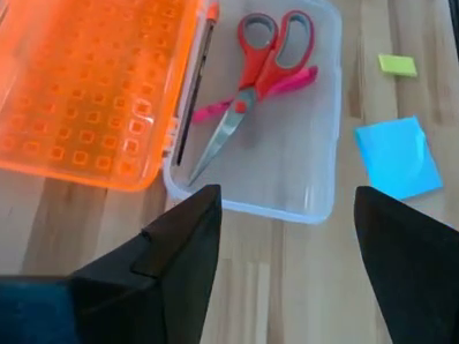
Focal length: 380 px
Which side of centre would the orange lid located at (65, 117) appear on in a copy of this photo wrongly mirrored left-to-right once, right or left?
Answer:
Right
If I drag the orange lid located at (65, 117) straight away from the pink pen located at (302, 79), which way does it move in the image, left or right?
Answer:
Left
